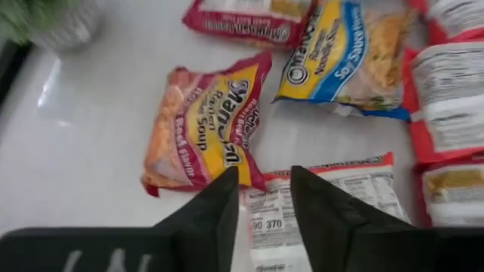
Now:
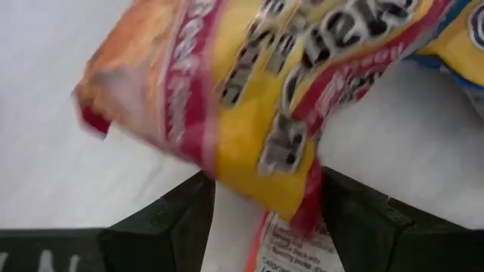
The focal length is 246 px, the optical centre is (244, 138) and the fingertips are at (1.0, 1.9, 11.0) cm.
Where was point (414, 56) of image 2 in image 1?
[276, 99]
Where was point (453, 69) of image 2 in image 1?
[290, 97]
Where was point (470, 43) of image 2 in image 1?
[288, 84]
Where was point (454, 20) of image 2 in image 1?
[283, 78]
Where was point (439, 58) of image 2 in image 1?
[284, 96]
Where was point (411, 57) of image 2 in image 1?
[276, 100]
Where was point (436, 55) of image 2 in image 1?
[282, 95]
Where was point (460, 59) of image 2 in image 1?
[289, 92]
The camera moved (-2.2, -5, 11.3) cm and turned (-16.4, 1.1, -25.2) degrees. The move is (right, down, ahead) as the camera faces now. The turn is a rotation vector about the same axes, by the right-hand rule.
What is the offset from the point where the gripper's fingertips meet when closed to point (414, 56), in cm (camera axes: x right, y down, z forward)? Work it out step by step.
Same point in image 1: (276, 99)
Lens distortion: small
Without the rotation = (276, 99) rotated by (16.4, -1.1, 25.2) degrees = (304, 42)
Shift in x = 304 - 414 = -110 px
Pixels from centre = 304 - 244 = 60 px
Depth = (focal length × move right - pixels from centre × move ahead) / shift = (246 × (-2.2) - 60 × 11.3) / (-110) = (-541.2 - 678) / (-110) = -1219.2 / (-110) = 11.1 cm
Right of the camera = (x - centre x) × depth / focal length = (414 - 244) × 11.1 / 246 = 7.7 cm
Down from the camera = (y - centre y) × depth / focal length = (56 - 138) × 11.1 / 246 = -3.7 cm
From the fingertips = (right, down, depth) - fingertips = (7.7, -3.7, 11.1) - (1.0, 1.9, 11.0) = (6.7, -5.6, 0.1) cm
Between the fingers? no
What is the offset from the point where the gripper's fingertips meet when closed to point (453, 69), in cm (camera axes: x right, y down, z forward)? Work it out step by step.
Same point in image 1: (290, 97)
Lens distortion: small
Without the rotation = (290, 97) rotated by (16.4, -1.1, 25.2) degrees = (319, 47)
Shift in x = 319 - 453 = -134 px
Pixels from centre = 319 - 244 = 75 px
Depth = (focal length × move right - pixels from centre × move ahead) / shift = (246 × (-2.2) - 75 × 11.3) / (-134) = (-541.2 - 847.5) / (-134) = -1388.7 / (-134) = 10.4 cm
Right of the camera ≈ 9.0 cm
Down from the camera ≈ -3.0 cm
From the fingertips = (right, down, depth) - fingertips = (9.0, -3.0, 10.4) - (1.0, 1.9, 11.0) = (8.0, -4.9, -0.6) cm
Between the fingers? no
